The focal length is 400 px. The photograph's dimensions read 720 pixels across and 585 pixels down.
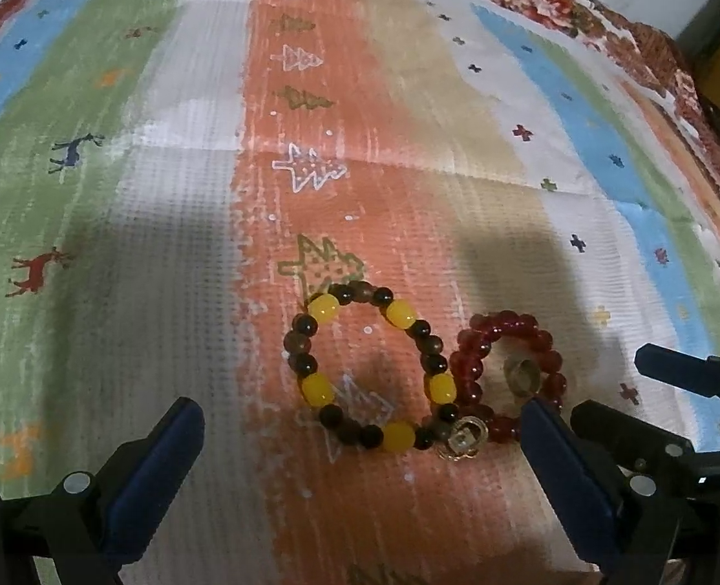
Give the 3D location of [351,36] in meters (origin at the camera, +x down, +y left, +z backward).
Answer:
(-0.242, 0.009, -0.320)

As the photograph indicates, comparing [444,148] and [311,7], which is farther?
[311,7]

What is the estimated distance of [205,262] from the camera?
0.174 metres

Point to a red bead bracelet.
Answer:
(468, 371)

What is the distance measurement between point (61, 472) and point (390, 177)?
9.13 inches

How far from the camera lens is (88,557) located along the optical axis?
0.044 m

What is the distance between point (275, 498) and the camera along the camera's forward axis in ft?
0.439

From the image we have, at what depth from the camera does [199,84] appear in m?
0.230

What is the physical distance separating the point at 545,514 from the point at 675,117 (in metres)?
1.016

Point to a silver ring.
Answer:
[524,374]

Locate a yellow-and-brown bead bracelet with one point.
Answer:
(318, 390)

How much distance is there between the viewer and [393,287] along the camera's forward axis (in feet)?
0.650

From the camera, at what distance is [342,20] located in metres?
0.333

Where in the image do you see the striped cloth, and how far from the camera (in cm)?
(160, 189), 18.4 cm

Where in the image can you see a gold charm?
[463,437]

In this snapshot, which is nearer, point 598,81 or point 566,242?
point 566,242

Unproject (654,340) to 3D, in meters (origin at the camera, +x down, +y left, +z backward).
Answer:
(0.037, -0.227, -0.244)

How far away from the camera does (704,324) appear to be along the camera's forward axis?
289 mm

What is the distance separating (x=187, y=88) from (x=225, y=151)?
72 millimetres

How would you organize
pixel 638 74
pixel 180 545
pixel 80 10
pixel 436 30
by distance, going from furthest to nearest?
1. pixel 638 74
2. pixel 436 30
3. pixel 80 10
4. pixel 180 545

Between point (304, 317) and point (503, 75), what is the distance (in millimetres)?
373

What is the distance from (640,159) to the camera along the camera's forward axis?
403 millimetres
